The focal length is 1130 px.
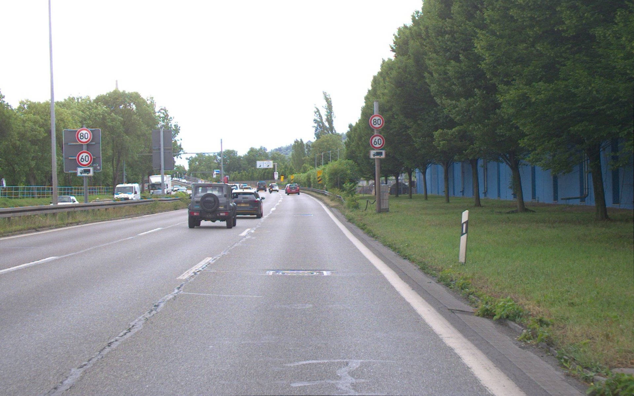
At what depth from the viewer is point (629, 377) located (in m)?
8.82

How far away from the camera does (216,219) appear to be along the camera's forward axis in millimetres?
41300

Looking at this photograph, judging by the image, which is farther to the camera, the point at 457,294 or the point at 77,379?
the point at 457,294

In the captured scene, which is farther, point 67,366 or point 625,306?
point 625,306

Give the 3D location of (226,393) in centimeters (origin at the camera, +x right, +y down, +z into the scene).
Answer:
(-65, 147, 839)

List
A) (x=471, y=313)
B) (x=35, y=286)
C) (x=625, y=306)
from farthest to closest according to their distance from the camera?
1. (x=35, y=286)
2. (x=471, y=313)
3. (x=625, y=306)

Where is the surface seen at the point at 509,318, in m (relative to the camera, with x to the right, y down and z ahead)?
(2.21, 1.41, 12.87)

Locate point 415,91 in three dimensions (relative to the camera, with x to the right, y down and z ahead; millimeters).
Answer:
(4439, -4528, 50083)

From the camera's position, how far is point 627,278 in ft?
56.2

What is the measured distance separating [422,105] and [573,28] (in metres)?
26.1

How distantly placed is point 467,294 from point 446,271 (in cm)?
339

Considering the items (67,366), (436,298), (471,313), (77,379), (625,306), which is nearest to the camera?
(77,379)

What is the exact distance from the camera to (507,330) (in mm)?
12661

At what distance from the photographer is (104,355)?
10194 millimetres

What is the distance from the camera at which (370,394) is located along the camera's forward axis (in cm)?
838

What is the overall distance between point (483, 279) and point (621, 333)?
675 cm

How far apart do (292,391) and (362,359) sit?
1.72 metres

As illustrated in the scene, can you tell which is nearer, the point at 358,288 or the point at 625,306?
the point at 625,306

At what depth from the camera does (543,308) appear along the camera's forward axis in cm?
1400

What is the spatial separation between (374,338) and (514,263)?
9354mm

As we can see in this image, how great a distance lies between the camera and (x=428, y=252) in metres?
25.2

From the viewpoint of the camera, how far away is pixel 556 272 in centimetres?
1864

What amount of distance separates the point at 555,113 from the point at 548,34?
1.89 meters
